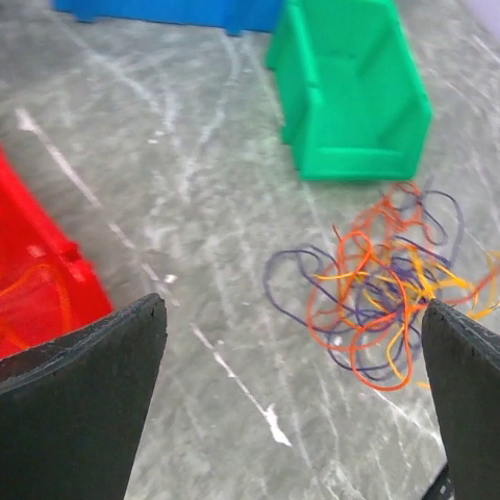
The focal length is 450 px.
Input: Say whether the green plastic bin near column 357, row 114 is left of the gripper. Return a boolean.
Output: False
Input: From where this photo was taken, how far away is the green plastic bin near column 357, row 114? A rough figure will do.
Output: 479 millimeters.
